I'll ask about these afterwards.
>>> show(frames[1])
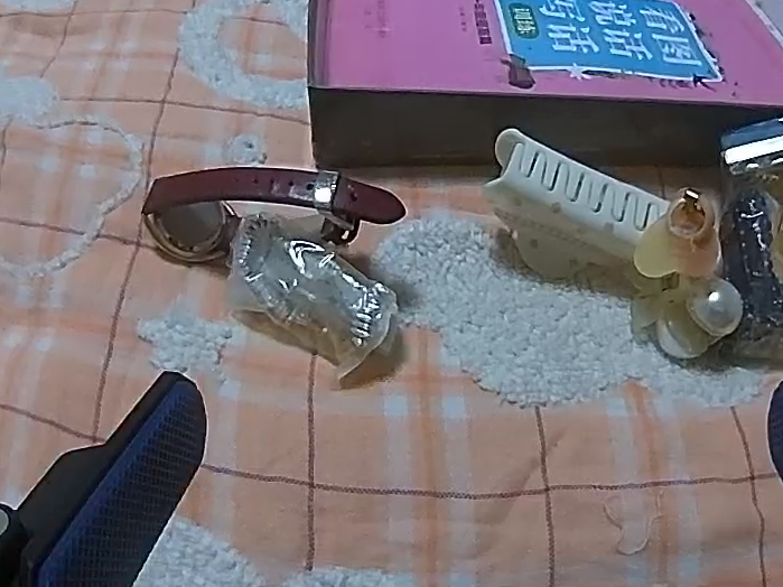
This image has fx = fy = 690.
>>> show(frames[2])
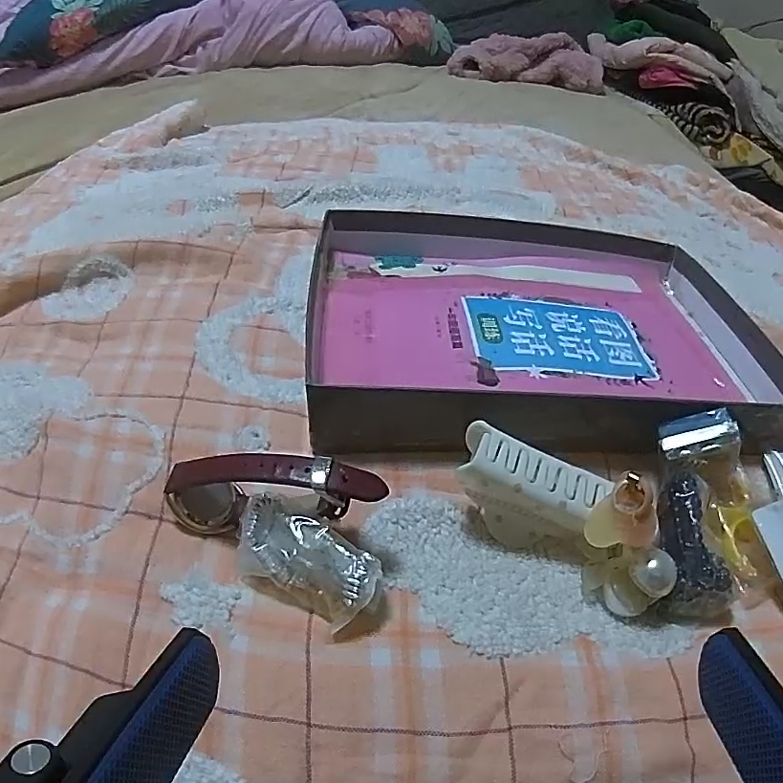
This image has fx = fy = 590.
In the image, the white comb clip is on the right.
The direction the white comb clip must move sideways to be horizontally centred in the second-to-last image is left.
